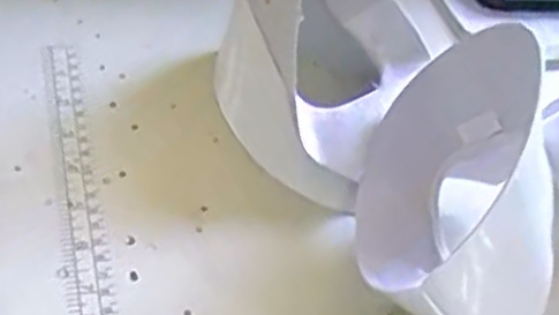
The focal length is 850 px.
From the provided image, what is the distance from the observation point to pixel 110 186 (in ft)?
1.424

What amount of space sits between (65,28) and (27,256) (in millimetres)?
176

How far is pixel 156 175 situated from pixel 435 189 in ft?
0.473

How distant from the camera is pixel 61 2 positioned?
532 millimetres

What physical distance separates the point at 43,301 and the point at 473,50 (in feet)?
0.816

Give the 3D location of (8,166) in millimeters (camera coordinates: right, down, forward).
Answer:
(-138, 5, 427)

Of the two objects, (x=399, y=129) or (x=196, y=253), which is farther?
(x=399, y=129)

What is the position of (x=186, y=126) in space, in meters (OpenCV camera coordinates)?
(-0.052, -0.017, 0.477)

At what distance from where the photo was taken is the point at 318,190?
45.2 cm

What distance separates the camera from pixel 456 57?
45.2cm

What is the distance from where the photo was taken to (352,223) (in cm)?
44.5

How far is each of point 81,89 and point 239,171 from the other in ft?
0.341

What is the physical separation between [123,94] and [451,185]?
0.191 m

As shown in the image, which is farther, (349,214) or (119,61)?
(119,61)

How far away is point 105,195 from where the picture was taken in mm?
428

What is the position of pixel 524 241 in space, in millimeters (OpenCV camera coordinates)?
(102, 35, 358)

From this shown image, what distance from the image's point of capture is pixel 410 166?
446mm

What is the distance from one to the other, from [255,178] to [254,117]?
38 millimetres

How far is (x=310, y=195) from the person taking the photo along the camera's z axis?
45.4 centimetres

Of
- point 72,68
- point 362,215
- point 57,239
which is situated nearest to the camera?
point 57,239

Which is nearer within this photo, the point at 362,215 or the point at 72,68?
the point at 362,215

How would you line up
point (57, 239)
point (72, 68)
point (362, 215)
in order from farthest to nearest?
point (72, 68)
point (362, 215)
point (57, 239)

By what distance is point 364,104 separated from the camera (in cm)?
47.3
